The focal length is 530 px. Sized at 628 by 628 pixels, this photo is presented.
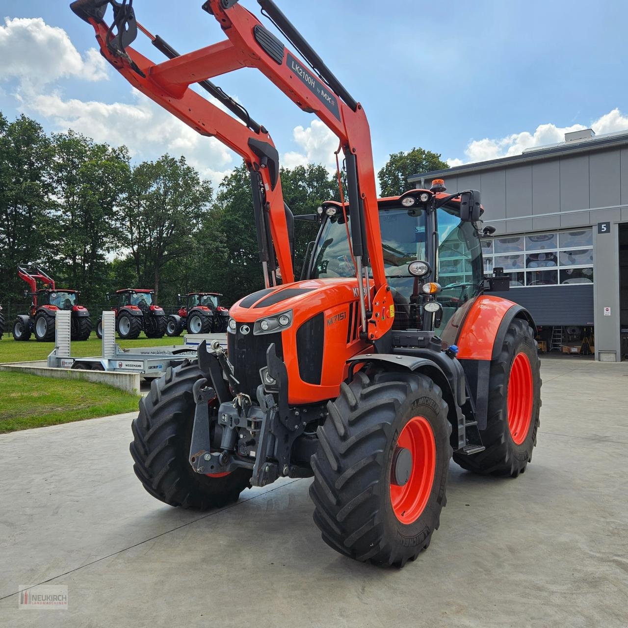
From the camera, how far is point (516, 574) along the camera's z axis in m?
2.85

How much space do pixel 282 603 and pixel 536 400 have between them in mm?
3381

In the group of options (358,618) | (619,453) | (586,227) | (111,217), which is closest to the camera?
(358,618)

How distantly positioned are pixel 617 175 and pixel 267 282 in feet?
51.0

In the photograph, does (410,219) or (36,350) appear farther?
(36,350)

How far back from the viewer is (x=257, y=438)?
10.7 feet

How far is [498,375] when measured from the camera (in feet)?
14.2

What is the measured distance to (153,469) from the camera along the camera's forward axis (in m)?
3.59

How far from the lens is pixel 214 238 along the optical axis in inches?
1535

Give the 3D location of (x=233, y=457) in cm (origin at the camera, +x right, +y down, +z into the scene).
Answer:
(-51, 91, 338)

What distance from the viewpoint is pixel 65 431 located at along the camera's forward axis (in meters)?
6.58

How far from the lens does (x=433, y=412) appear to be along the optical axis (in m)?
3.21

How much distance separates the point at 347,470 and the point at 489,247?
1736 centimetres

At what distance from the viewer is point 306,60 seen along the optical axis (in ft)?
10.7

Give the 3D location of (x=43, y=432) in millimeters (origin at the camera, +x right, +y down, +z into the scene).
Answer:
(-3292, 1441, 6480)

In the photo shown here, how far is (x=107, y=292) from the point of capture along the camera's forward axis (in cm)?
3725

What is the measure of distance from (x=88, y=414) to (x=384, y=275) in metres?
5.47

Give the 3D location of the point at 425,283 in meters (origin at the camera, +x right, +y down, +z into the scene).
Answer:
(0.82, -0.22, 3.95)

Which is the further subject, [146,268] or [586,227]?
[146,268]

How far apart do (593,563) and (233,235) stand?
3865cm

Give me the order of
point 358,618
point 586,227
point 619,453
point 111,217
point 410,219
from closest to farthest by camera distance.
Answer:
point 358,618, point 410,219, point 619,453, point 586,227, point 111,217

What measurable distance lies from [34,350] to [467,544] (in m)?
17.0

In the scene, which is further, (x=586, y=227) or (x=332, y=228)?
(x=586, y=227)
